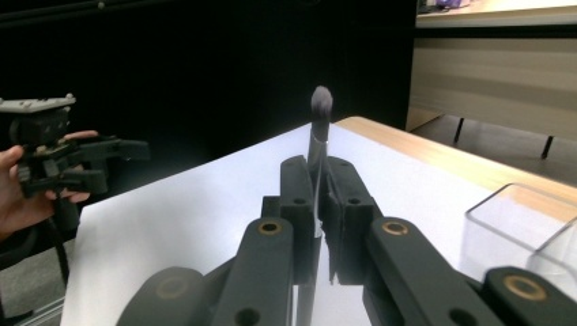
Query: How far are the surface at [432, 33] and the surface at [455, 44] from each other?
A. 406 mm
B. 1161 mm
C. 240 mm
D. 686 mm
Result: A. 406 mm
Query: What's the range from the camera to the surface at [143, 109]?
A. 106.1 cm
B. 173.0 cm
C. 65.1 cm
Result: A. 106.1 cm
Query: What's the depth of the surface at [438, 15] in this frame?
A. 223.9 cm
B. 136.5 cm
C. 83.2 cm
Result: B. 136.5 cm
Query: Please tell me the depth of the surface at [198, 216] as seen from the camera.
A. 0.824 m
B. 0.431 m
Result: B. 0.431 m
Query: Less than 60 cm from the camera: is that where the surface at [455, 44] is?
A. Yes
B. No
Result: B. No
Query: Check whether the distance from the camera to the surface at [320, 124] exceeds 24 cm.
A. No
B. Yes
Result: A. No
